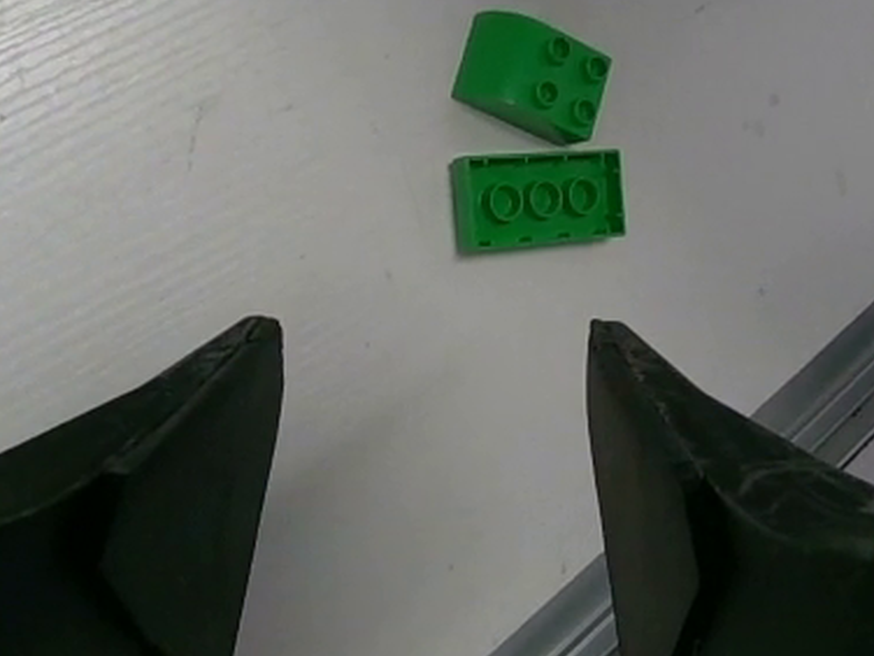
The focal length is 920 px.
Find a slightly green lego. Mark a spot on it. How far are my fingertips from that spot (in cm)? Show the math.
Where the fingertips would meet: pixel (430, 339), depth: about 14.9 cm
Slightly green lego: pixel (531, 75), depth: about 30.5 cm
Ahead = object depth - fingertip depth = 30.5 - 14.9 = 15.6 cm
Right of the fingertips: about 2.8 cm
Down from the fingertips: about -7.0 cm
Straight-line distance = sqrt(ahead^2 + right^2 + down^2) = sqrt(15.6^2 + 2.8^2 + (-7.0)^2) = 17.3 cm
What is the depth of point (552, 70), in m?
0.309
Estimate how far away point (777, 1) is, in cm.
38.5
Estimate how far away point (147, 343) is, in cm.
26.4
